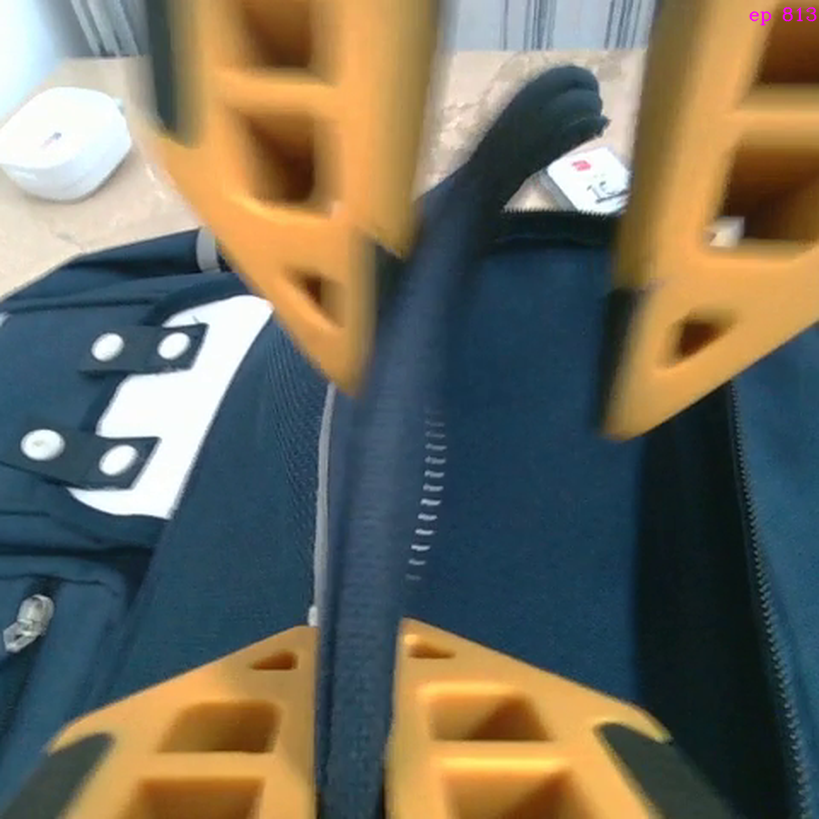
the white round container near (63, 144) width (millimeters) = 103
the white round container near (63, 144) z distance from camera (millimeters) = 522
